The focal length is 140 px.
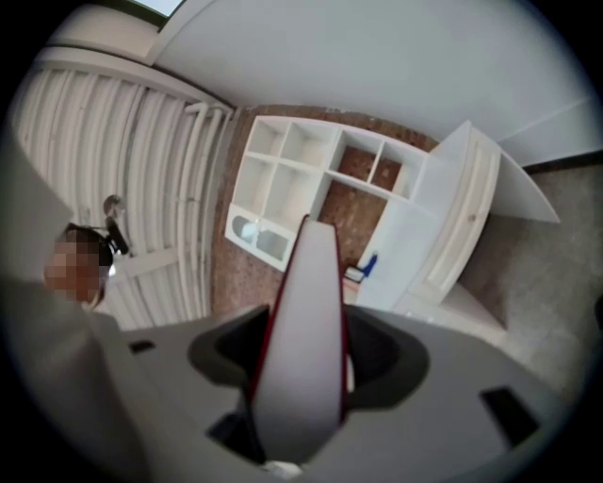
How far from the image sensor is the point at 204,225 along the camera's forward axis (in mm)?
1485

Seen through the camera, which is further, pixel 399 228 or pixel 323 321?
pixel 399 228

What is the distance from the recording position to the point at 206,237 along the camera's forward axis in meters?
1.651

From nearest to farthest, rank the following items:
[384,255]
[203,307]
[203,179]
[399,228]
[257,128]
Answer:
1. [399,228]
2. [384,255]
3. [257,128]
4. [203,179]
5. [203,307]

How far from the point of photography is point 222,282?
1.811 metres

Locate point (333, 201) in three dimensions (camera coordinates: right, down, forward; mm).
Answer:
(221, -284, 1061)

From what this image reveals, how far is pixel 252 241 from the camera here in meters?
1.024

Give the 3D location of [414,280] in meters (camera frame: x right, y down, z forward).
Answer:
(0.352, 0.136, 0.379)

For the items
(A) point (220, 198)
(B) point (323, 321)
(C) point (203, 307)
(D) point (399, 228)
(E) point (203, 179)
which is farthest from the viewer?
(C) point (203, 307)

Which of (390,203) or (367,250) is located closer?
(390,203)

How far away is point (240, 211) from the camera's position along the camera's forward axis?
3.305 ft

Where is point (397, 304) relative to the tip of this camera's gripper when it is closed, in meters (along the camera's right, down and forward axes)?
(0.329, 0.177, 0.309)

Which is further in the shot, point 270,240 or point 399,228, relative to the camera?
point 270,240

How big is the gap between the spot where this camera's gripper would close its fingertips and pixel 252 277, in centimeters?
160.7

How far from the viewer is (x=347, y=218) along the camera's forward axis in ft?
3.427

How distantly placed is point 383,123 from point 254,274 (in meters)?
1.857

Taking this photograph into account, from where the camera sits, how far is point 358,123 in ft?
2.845

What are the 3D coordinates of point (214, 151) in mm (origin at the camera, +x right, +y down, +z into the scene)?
(-980, -944, 1247)

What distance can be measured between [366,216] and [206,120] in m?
1.881

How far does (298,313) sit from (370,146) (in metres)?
0.981

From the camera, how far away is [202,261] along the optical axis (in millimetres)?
1641

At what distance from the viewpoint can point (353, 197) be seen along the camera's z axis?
99.8 centimetres

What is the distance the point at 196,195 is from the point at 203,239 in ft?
1.806

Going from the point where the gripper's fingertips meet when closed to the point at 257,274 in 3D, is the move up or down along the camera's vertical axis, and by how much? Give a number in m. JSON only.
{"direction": "down", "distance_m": 0.358}

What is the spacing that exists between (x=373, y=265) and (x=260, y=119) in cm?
130.6

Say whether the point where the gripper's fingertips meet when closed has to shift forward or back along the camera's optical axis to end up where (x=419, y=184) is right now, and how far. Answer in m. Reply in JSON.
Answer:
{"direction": "forward", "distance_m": 0.466}

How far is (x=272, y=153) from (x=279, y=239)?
29.78 inches
